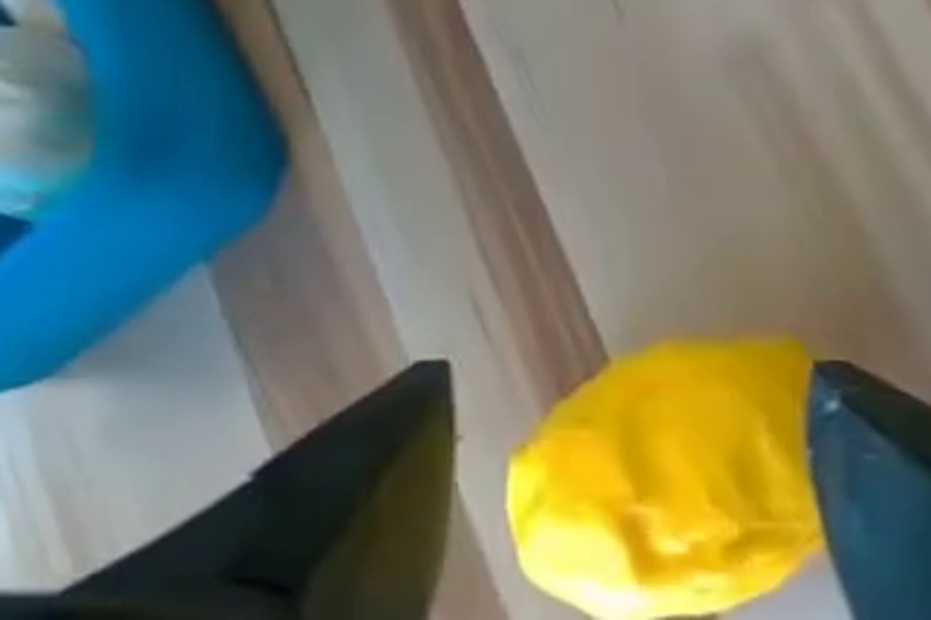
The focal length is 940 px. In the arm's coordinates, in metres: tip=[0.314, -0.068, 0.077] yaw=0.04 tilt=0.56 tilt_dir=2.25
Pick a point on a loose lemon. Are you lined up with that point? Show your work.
Loose lemon: at (670, 477)
Going straight down, the gripper lands at: (717, 387)
Offset right in the picture: about -0.007 m
Offset up in the picture: about -0.014 m
Picture right, in the arm's axes = (cos(yaw), sin(yaw)) = (cos(0.04), sin(0.04)) = (0.999, 0.040)
Picture up, in the arm's axes = (-sin(yaw), cos(yaw)) = (-0.040, 0.999)
Move = offset right * picture right + offset up * picture up = -0.007 * (0.999, 0.040) + (-0.014) * (-0.040, 0.999) = (-0.006, -0.014) m
New position = tip + move = (0.314, -0.068) + (-0.006, -0.014) = (0.308, -0.082) m
Length of the move = sqrt((-0.006)^2 + (-0.014)^2) = 0.015 m
Lined up (within 0.02 m)? 0.015 < 0.02, so yes
